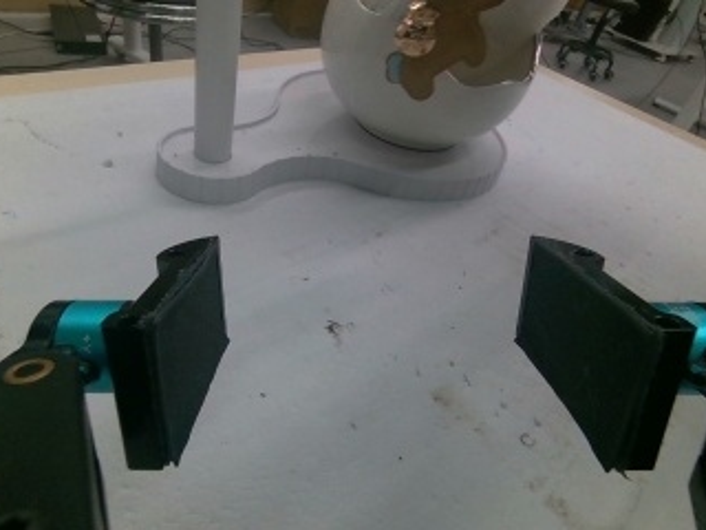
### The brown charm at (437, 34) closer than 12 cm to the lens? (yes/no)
no

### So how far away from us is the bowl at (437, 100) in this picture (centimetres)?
26.8

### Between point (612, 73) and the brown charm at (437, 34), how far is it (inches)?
147.8

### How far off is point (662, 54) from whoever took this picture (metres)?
3.718

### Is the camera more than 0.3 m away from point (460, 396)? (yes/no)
no

